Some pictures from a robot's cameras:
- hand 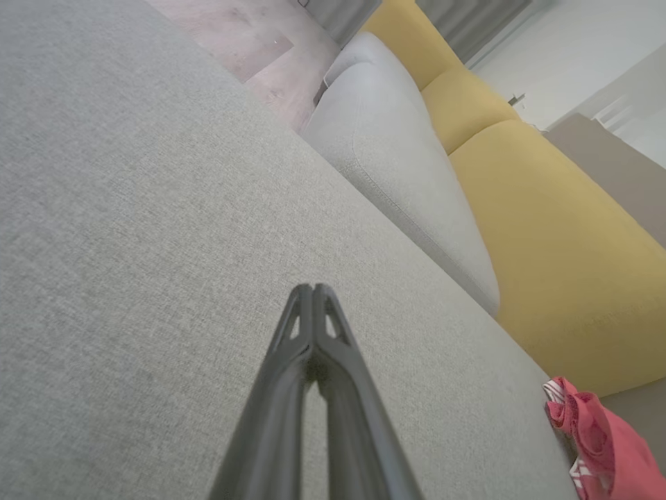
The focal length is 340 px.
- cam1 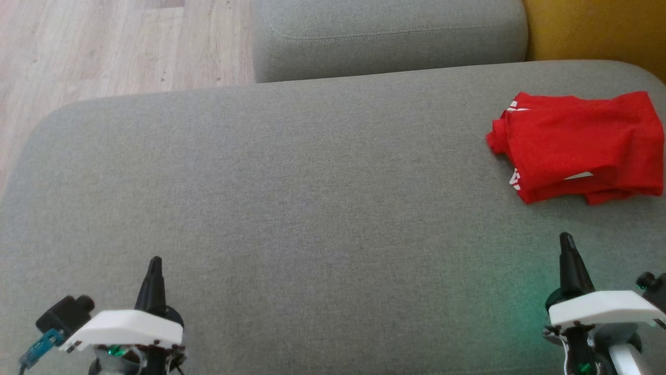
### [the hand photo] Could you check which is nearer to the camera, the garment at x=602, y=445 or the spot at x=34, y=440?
the spot at x=34, y=440

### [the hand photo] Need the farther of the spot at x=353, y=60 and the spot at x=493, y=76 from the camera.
the spot at x=493, y=76

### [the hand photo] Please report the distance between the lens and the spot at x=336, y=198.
14.1 inches

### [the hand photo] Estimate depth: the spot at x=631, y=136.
67.3 inches

